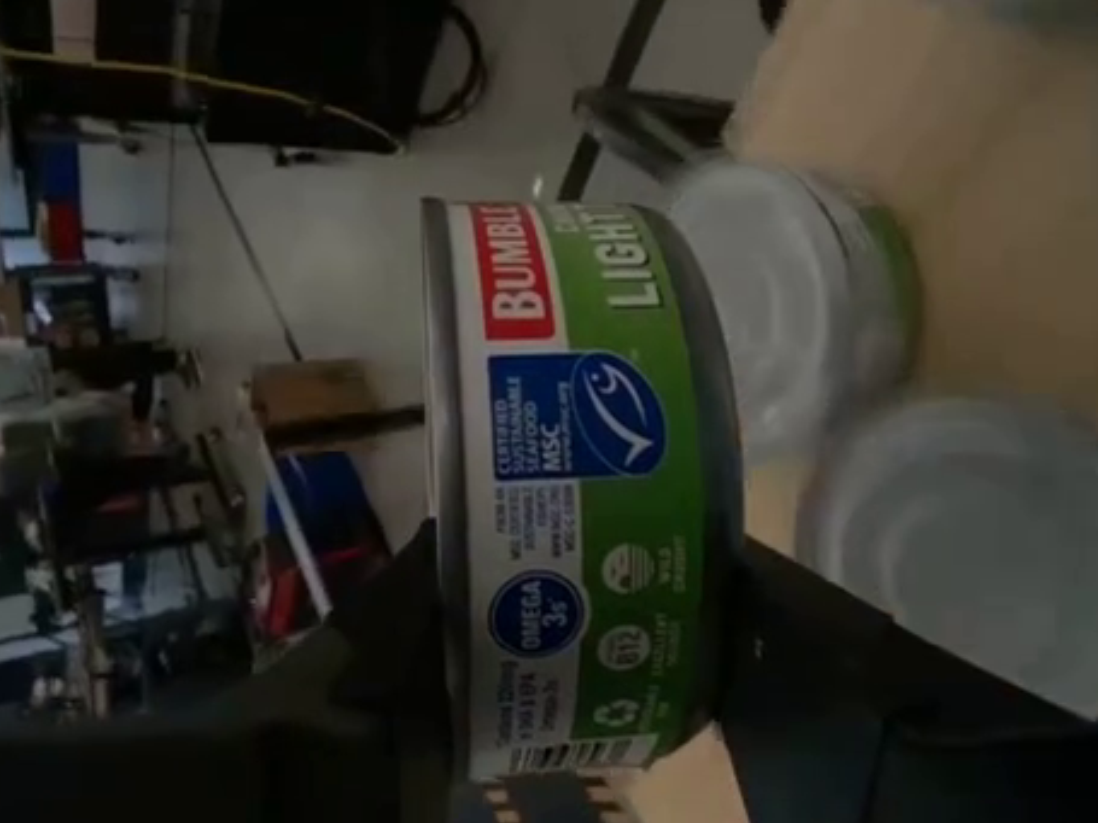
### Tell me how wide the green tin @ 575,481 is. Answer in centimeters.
3.3

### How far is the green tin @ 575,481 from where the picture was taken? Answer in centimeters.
8.2

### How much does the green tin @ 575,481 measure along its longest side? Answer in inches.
2.8

